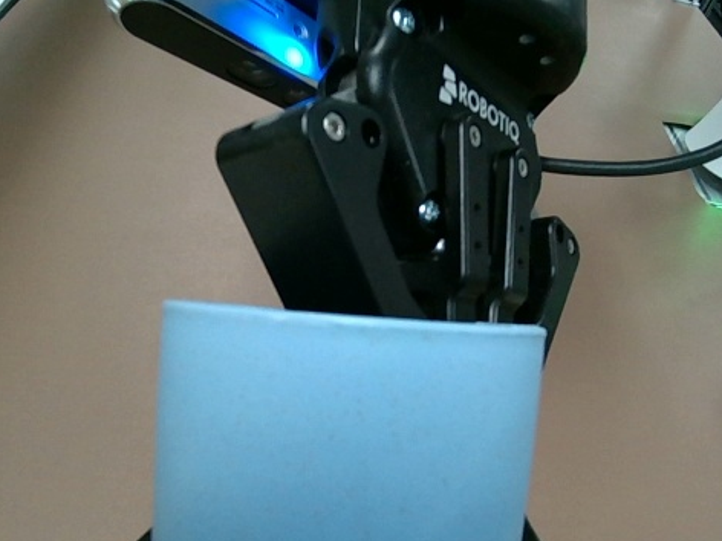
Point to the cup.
<344, 480>
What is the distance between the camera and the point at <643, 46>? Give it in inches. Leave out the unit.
42.6
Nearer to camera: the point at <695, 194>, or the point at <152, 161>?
point at <152, 161>
